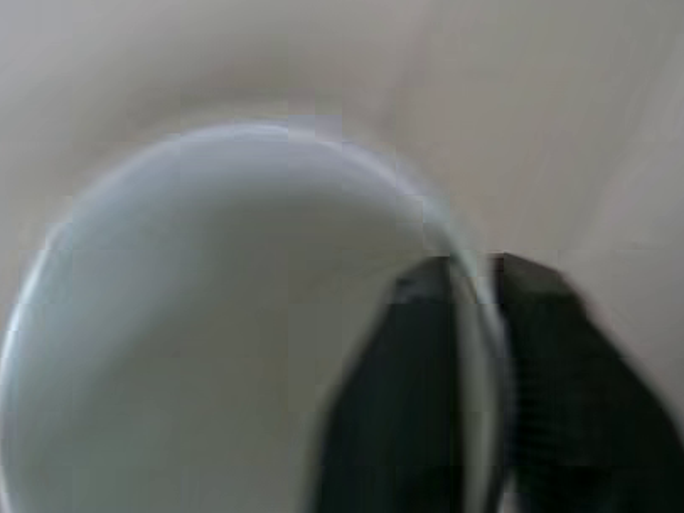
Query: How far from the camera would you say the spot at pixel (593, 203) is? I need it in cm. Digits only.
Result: 15.7
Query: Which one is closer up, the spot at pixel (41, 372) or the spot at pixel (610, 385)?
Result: spot at pixel (610, 385)
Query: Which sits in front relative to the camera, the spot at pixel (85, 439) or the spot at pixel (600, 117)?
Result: spot at pixel (85, 439)
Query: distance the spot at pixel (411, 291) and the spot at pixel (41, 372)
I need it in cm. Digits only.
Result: 5.9
